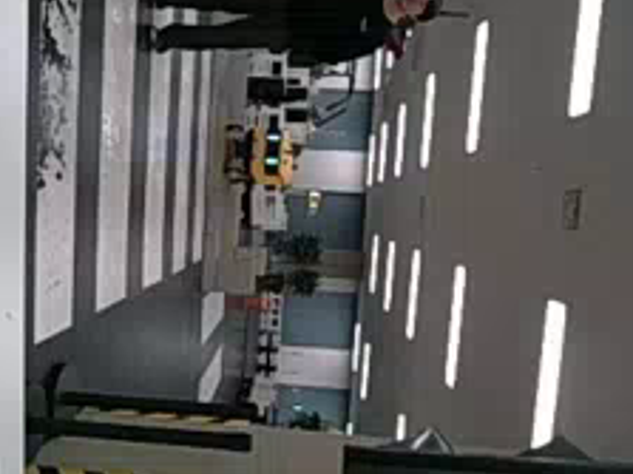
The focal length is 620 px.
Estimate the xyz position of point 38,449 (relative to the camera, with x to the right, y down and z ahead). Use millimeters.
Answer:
(-1092, 839, 2248)

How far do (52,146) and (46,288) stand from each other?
0.58 meters

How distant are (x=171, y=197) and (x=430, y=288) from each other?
4.30 metres

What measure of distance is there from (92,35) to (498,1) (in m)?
4.41

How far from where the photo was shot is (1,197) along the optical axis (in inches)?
20.64

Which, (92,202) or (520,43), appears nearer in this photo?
(92,202)

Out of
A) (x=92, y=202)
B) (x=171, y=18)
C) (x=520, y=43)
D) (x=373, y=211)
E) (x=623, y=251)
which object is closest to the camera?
(x=92, y=202)

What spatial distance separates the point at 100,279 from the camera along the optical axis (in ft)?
10.04

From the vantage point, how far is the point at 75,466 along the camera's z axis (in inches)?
87.56

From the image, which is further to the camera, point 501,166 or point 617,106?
point 501,166

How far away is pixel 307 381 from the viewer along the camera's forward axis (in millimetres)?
10020

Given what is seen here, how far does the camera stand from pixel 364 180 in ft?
33.10

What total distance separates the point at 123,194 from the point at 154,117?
0.85 metres

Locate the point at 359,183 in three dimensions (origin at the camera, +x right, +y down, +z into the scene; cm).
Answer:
(62.7, -84.5, 1008.3)

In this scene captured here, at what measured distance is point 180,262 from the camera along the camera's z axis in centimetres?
504.6

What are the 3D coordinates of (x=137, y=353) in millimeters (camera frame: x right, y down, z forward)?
(-1178, 765, 3901)

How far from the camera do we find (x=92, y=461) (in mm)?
2262

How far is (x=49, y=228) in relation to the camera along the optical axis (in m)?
2.39

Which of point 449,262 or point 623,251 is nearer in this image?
point 623,251

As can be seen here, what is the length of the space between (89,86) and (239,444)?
5.744 feet

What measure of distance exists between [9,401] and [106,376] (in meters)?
2.91

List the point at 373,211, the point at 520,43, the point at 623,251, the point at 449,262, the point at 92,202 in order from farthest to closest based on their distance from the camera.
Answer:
the point at 373,211 → the point at 449,262 → the point at 520,43 → the point at 623,251 → the point at 92,202

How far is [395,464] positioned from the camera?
1.55 meters
